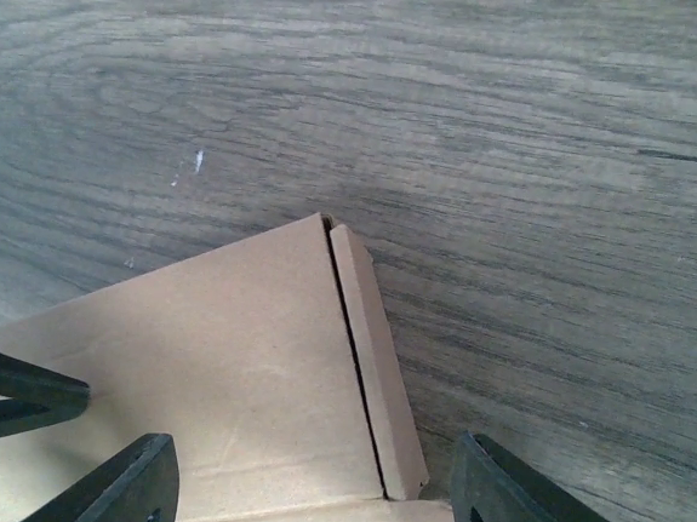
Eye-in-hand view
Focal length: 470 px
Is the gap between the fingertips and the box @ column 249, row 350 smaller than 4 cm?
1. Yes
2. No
2
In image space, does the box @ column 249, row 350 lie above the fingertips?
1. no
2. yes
2
